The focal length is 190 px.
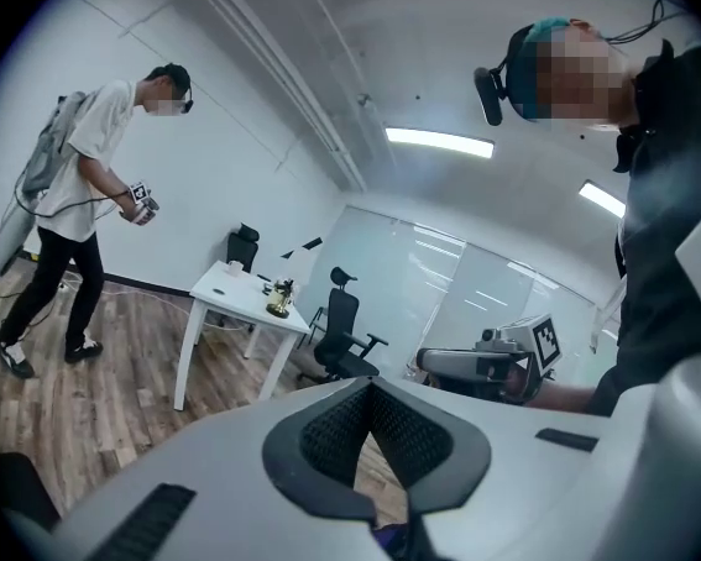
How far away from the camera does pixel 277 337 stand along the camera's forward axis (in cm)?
240.9

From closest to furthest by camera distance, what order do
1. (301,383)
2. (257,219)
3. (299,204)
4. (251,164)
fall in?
(301,383), (251,164), (257,219), (299,204)

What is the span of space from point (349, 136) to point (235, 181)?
1.945m

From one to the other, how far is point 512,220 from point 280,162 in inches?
136.14

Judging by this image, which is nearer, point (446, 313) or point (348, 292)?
point (446, 313)

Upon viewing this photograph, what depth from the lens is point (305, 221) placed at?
3.138m

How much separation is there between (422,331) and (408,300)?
47.6cm

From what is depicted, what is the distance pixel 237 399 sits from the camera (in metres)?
1.092

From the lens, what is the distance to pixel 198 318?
735 mm

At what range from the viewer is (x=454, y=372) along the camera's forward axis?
0.183m

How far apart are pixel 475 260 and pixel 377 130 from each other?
248.0 centimetres

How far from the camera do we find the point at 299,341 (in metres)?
2.666

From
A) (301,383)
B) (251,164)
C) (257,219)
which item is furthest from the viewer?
(257,219)

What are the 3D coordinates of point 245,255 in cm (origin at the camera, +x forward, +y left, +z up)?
(232.2, 138.9, 33.9)

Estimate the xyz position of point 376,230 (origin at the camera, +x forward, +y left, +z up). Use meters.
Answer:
(3.095, -0.433, 0.853)

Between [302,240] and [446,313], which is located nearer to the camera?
[446,313]

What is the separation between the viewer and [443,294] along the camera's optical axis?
2378mm

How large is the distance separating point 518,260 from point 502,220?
0.647m

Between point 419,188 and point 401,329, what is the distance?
2377 mm

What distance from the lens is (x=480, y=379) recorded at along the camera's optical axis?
6.76 inches

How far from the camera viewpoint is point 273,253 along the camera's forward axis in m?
2.853

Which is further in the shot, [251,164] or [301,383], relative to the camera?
[251,164]

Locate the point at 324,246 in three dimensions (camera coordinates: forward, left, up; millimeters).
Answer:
(3491, 491, 640)
